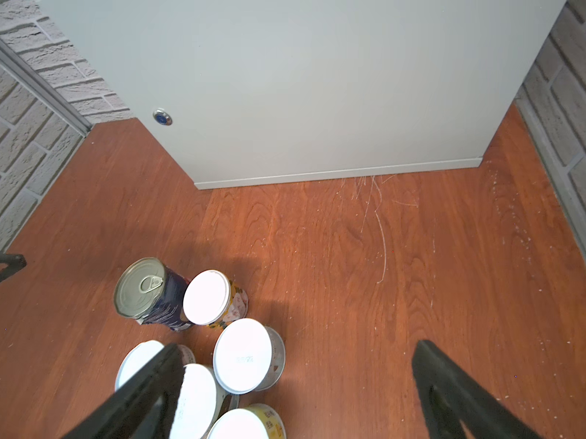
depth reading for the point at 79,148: 74.9 centimeters.
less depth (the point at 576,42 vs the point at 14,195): The point at 576,42.
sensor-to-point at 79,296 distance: 48.3 centimeters.
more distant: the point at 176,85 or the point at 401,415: The point at 176,85.
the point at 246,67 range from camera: 30.5 centimeters.
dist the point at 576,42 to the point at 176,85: 61.3 centimeters.
